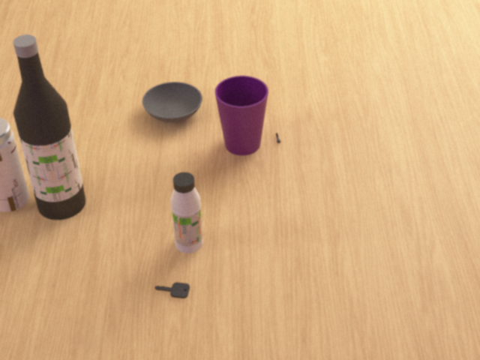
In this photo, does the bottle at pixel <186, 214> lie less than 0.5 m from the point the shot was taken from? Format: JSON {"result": false}
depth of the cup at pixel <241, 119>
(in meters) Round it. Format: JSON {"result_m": 1.3}
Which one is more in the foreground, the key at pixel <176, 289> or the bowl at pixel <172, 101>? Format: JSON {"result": "key"}
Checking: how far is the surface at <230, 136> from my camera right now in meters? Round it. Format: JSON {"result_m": 1.3}
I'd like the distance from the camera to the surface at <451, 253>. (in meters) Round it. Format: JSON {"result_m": 1.2}
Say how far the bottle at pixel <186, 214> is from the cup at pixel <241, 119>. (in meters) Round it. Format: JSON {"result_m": 0.2}
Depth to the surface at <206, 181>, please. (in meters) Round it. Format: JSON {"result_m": 1.3}
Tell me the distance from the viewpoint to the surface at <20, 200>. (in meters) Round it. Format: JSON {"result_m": 1.3}
